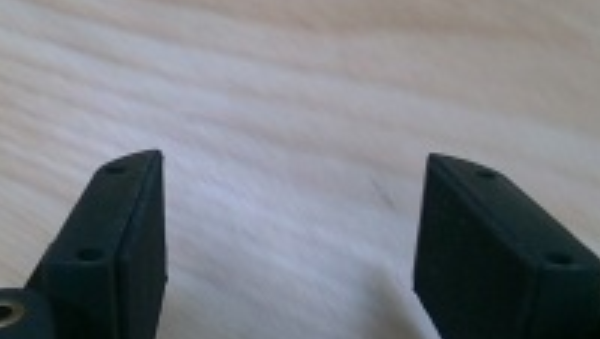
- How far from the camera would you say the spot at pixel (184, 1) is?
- 14.8 centimetres.
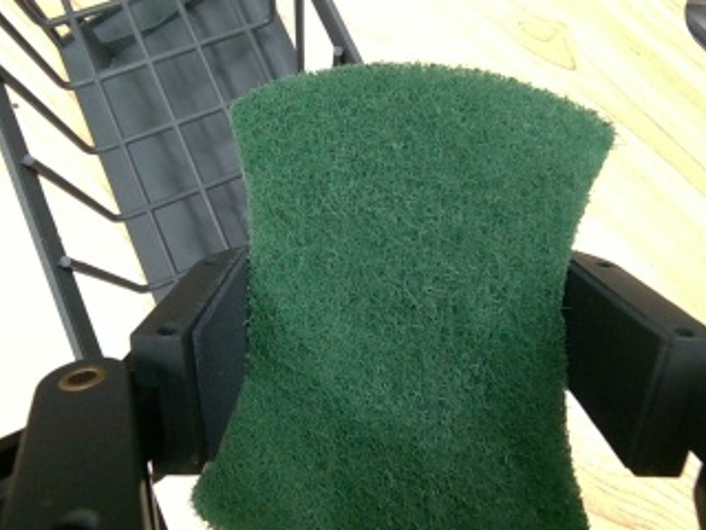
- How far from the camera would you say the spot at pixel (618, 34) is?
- 25.6 centimetres.
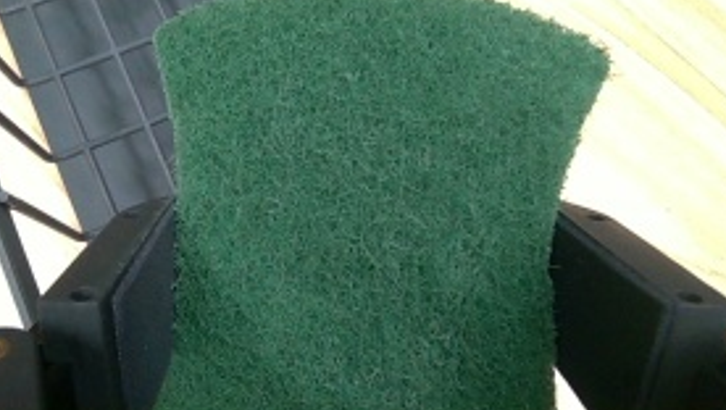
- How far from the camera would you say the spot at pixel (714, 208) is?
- 25.7 centimetres.
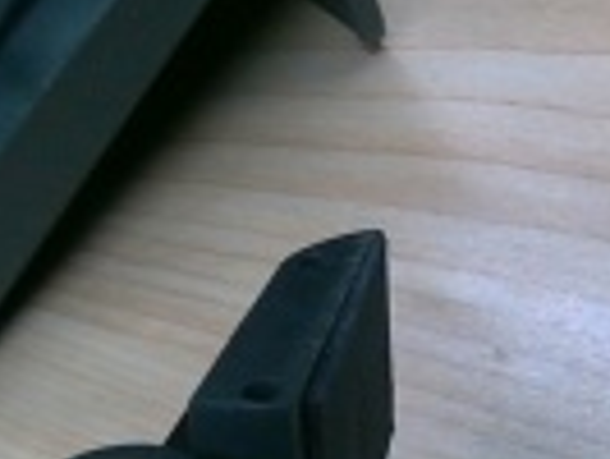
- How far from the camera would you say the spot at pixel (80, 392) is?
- 14.7 centimetres.
